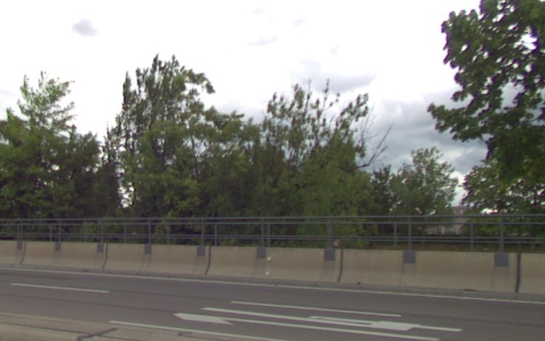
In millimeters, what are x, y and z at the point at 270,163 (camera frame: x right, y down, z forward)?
(-160, -243, 26542)

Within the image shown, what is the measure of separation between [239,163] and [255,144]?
19.5 feet

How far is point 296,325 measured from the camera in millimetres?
10239

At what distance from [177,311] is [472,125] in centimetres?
1212

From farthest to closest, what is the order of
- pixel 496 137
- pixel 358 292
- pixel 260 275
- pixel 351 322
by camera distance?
pixel 496 137 → pixel 260 275 → pixel 358 292 → pixel 351 322

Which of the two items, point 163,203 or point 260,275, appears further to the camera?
point 163,203

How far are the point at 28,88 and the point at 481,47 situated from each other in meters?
18.1

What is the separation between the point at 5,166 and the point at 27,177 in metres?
3.24

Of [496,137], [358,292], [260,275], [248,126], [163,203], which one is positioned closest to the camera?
[358,292]

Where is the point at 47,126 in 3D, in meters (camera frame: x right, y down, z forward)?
(-8.77, -1.75, 26.69)

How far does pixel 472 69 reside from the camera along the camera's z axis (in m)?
21.1

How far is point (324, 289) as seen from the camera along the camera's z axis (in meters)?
15.7

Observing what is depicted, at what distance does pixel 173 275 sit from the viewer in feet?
58.8

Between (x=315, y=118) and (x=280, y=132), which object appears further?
(x=315, y=118)

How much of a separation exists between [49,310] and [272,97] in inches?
695

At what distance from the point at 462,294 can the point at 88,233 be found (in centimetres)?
1566

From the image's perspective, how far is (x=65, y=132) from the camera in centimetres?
3100

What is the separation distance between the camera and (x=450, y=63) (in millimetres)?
18595

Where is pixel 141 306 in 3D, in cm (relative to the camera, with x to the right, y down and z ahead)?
(-232, 236, 1239)

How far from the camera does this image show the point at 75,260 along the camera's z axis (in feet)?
66.4

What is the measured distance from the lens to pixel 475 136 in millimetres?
21686

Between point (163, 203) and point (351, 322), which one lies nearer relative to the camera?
point (351, 322)

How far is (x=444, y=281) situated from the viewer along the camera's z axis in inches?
607
